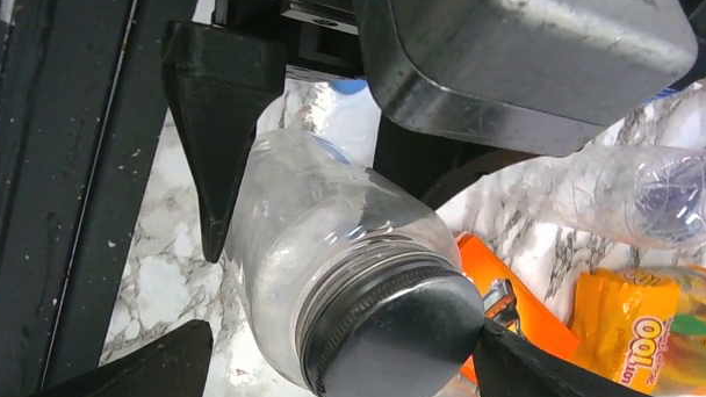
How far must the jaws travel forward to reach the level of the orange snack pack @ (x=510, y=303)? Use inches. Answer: 6.5 in.
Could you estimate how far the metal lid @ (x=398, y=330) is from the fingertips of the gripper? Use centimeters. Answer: 3.5 cm.
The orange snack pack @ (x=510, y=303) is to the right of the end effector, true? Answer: Yes.
